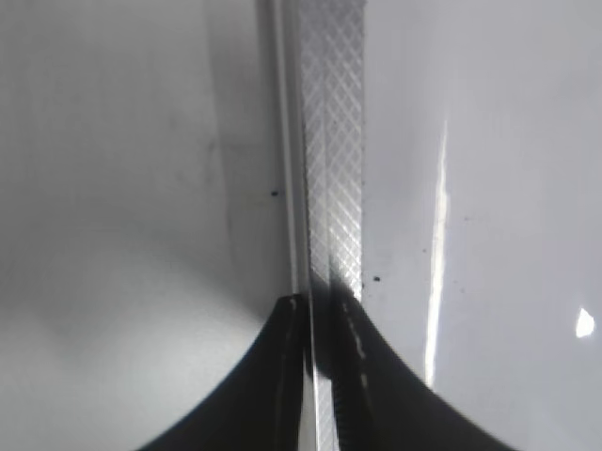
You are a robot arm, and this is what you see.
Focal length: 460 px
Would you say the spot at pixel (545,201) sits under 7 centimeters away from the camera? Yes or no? no
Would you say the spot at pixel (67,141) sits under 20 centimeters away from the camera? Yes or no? yes
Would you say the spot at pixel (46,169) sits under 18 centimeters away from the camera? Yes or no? yes
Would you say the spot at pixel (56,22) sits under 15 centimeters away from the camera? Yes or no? yes
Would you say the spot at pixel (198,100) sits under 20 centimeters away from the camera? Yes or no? yes
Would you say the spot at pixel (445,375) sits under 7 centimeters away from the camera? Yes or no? no
